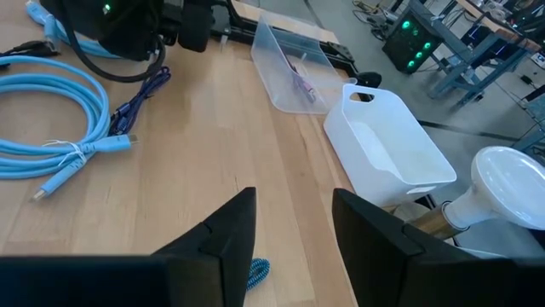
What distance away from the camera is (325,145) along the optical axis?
47.0 cm

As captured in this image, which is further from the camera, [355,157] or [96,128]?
[355,157]

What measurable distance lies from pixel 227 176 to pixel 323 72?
35.0 centimetres

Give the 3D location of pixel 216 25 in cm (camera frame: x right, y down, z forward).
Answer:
(-10.5, -24.5, 53.1)

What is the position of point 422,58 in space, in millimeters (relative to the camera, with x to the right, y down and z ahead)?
(1712, -1060, 3102)

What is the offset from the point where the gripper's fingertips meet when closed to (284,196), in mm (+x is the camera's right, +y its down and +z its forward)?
(8, 40, 259)

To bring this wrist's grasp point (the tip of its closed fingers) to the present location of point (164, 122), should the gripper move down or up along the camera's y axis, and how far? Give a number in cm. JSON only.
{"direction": "up", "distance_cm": 5.8}

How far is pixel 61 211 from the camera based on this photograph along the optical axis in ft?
0.842

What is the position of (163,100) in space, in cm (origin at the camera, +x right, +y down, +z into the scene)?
(-15.3, -7.4, 39.1)

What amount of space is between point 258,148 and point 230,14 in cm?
33.2

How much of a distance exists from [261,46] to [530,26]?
11.339ft

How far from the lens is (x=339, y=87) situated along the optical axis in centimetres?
46.8

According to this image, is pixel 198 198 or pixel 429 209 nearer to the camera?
pixel 198 198

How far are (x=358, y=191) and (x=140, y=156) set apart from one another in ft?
1.002

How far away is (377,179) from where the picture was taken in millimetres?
384

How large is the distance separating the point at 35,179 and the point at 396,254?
326 millimetres

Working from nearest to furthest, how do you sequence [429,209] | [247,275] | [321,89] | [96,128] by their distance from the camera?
[247,275]
[96,128]
[429,209]
[321,89]

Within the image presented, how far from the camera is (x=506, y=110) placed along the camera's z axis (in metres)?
3.724

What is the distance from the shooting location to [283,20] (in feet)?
2.303

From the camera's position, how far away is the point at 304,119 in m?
0.491

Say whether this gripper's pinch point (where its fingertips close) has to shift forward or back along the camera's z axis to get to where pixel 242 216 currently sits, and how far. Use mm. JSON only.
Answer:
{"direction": "back", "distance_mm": 30}

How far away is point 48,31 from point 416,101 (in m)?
3.113

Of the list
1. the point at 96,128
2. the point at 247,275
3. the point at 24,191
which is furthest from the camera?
the point at 96,128

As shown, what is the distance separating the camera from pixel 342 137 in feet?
1.459

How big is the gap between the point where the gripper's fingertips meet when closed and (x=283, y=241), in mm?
234

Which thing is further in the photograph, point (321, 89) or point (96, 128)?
point (321, 89)

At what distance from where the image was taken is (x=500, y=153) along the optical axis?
0.295 meters
